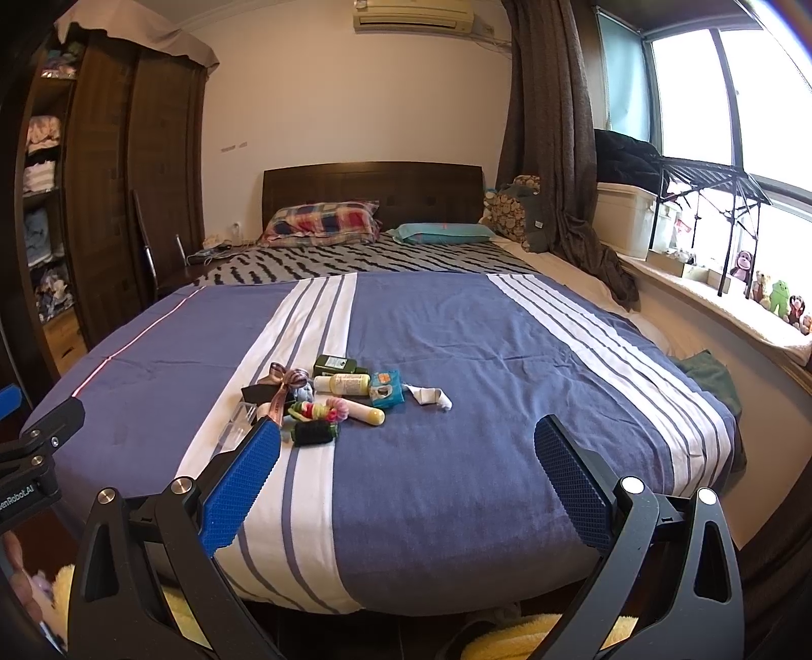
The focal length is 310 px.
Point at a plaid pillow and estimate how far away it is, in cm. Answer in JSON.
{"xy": [334, 223], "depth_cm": 160.7}
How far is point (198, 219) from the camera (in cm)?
185.0
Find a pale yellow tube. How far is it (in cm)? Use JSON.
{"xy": [373, 416], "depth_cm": 38.0}
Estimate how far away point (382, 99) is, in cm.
167.0
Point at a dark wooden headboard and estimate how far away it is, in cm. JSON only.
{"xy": [410, 191], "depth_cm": 190.3}
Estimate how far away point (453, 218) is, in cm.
198.3
